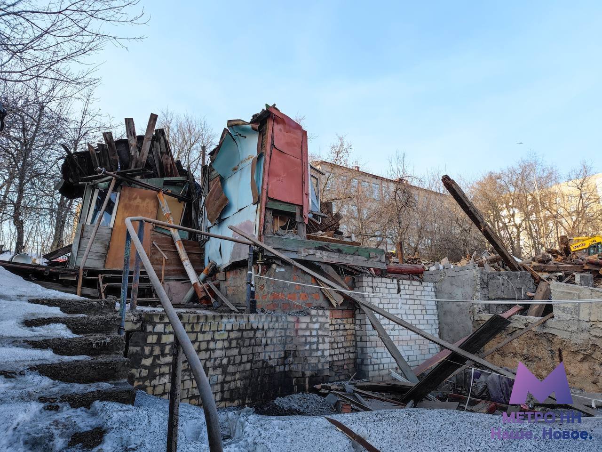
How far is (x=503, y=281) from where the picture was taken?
7438 mm

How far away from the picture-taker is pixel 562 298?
5.87 metres

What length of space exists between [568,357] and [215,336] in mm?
6027

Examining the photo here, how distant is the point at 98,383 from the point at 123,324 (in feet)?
2.83

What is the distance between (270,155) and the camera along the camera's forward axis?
262 inches

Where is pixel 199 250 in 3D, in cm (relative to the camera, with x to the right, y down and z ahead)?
(-253, 60, 802)

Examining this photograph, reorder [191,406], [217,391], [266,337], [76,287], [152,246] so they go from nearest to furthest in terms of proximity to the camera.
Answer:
[191,406] < [217,391] < [266,337] < [76,287] < [152,246]

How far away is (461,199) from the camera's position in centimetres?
662

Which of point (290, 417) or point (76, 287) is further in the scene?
point (76, 287)

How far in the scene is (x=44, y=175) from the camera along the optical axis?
8.93 m

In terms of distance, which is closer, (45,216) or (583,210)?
(45,216)

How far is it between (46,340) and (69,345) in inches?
5.5

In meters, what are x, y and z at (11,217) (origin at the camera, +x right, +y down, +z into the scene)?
(-7.38, -0.22, 8.20)

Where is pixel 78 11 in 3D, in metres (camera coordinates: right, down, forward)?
(-3.05, -2.93, 4.40)

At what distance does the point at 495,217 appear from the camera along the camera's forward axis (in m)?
16.4

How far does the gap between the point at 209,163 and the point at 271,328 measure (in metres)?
5.78

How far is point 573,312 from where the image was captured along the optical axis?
564cm

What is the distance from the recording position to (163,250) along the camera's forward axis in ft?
24.4

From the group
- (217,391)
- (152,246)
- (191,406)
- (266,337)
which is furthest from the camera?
(152,246)

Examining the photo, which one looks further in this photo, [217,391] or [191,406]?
[217,391]

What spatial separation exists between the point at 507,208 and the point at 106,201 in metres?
18.0

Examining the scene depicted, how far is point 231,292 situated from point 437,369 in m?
4.09

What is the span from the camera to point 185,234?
8.37 metres
